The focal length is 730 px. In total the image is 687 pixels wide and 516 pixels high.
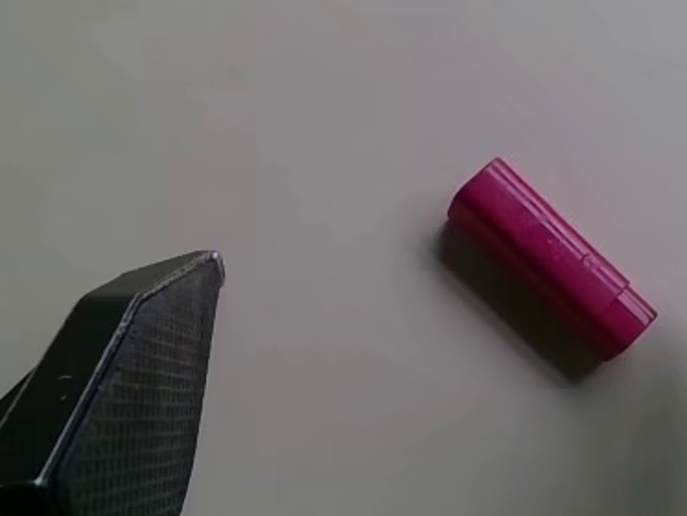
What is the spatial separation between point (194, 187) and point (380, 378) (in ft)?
0.140

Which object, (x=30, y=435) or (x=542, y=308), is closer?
(x=30, y=435)

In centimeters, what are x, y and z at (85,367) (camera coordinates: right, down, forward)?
(-2.3, 1.0, 6.6)

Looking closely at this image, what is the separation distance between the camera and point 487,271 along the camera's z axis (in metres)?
0.115

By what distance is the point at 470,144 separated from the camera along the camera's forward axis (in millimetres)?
123

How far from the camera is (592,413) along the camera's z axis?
0.350 feet

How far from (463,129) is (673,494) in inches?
2.57

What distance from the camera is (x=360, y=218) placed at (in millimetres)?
117

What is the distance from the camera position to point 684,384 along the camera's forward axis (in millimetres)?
108

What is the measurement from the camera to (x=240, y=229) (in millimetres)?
115

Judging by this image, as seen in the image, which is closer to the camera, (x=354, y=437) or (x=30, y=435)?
(x=30, y=435)

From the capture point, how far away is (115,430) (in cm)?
6.8

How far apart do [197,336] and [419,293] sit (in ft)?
0.123

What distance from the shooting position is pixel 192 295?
8.9cm

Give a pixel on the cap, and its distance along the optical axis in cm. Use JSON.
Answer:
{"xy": [549, 262], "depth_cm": 10.4}

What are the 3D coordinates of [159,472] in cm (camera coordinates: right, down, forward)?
(-2.0, 2.3, 7.8)
